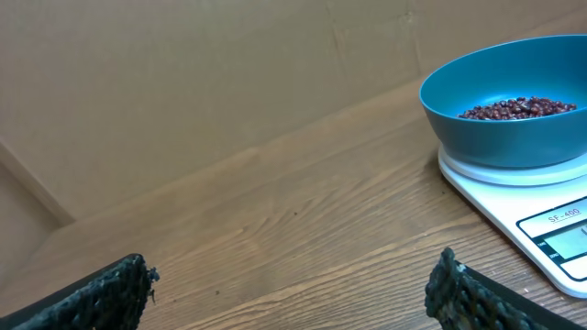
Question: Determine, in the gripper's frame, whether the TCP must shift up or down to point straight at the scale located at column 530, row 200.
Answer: down

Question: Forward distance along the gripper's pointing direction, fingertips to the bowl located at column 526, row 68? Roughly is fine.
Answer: approximately 27 centimetres

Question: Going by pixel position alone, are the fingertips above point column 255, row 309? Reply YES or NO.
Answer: YES

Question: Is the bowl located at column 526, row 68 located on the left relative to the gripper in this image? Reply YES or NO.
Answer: NO

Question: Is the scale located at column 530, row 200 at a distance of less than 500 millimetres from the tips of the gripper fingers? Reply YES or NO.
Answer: YES

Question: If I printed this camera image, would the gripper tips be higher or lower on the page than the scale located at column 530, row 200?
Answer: lower

